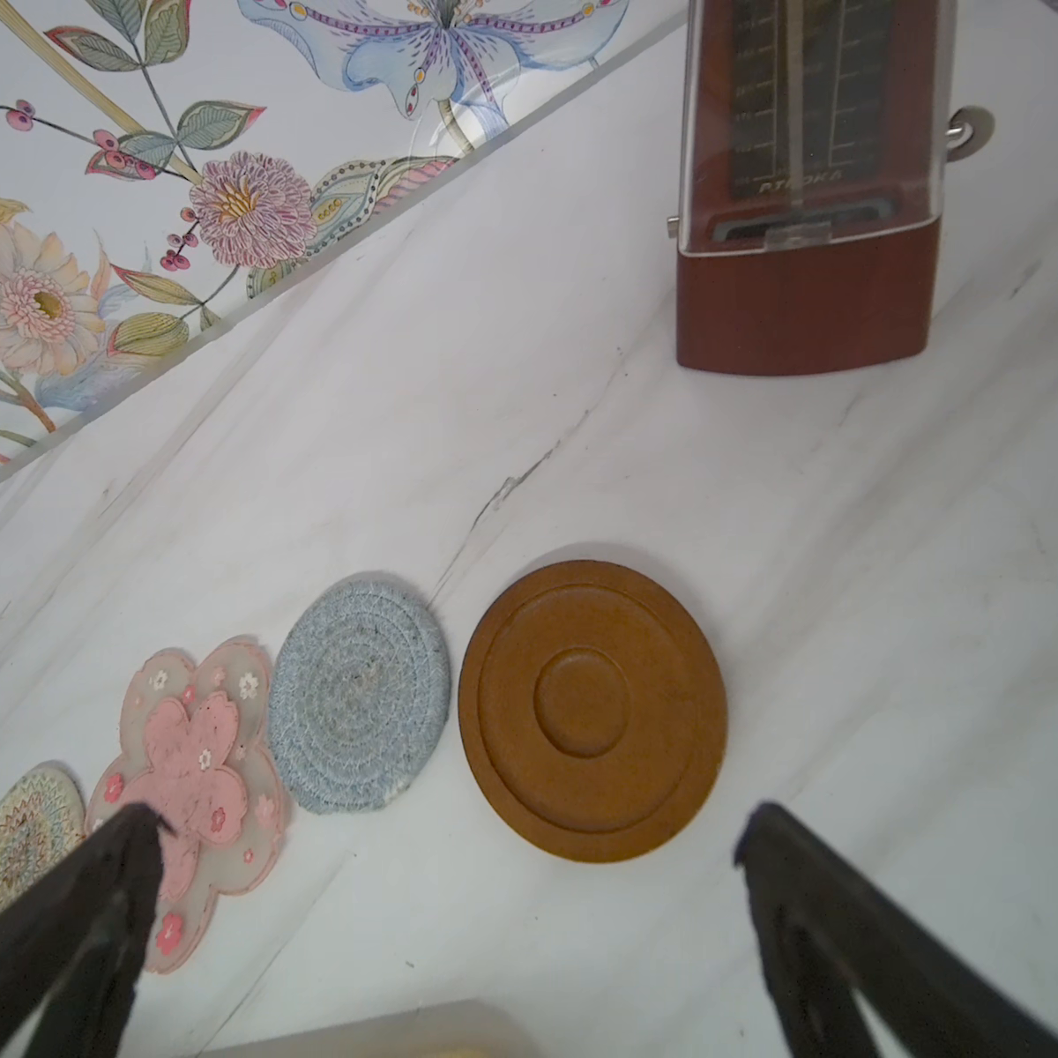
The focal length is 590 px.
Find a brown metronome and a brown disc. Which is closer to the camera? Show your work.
Brown metronome: pixel (815, 104), depth ≈ 17.6 cm
Brown disc: pixel (592, 689), depth ≈ 24.2 cm
Comparison: 17.6 < 24.2
Answer: brown metronome
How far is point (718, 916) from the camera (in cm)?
20.5
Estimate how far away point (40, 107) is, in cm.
36.3
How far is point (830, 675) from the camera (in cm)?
21.3
